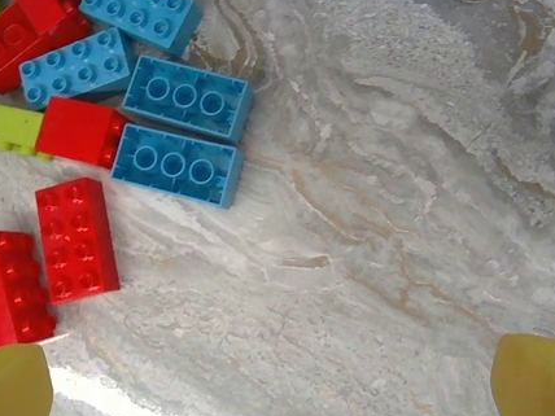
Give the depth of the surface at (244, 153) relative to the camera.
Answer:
28.2 centimeters
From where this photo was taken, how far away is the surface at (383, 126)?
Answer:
27.4 centimeters
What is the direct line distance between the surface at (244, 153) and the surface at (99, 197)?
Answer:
8.6 centimeters
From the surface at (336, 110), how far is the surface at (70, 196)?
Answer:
15.3 centimeters
